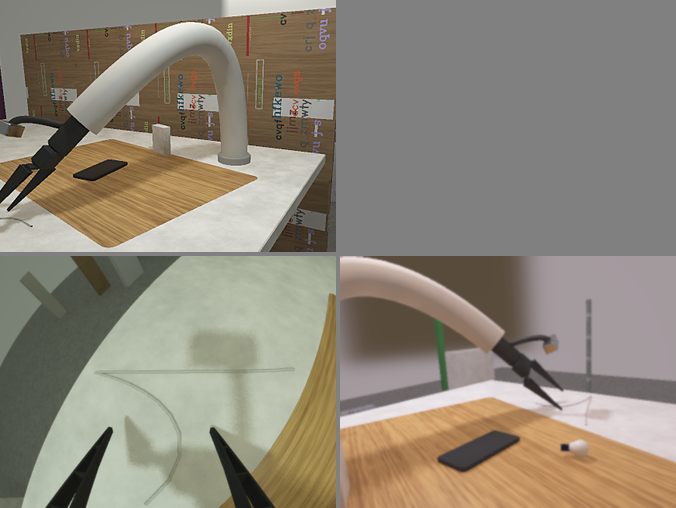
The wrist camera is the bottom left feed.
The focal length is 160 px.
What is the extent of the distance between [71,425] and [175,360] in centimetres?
15.8

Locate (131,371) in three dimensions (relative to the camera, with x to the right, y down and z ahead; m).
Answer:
(-0.043, -0.013, 0.185)

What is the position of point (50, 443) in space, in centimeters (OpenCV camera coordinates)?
(-17.0, 8.7, 17.9)

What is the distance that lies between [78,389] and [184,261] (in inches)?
12.42

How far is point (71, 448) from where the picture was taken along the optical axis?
0.17 m

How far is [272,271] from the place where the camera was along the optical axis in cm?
21.3

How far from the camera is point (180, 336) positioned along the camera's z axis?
19.2 centimetres

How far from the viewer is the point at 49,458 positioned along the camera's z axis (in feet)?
0.56

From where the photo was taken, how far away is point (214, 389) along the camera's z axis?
0.515ft

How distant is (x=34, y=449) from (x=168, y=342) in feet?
5.70

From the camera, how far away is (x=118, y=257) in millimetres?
1341

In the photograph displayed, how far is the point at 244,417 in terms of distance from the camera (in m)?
0.14

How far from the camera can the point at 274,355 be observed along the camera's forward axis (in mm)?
154

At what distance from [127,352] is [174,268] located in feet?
0.69

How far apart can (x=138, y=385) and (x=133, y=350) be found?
5.0 cm

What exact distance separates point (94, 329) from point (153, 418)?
162.3 centimetres

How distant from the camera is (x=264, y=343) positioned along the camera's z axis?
0.534ft

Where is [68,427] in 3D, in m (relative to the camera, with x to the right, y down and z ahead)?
(-0.132, 0.059, 0.181)
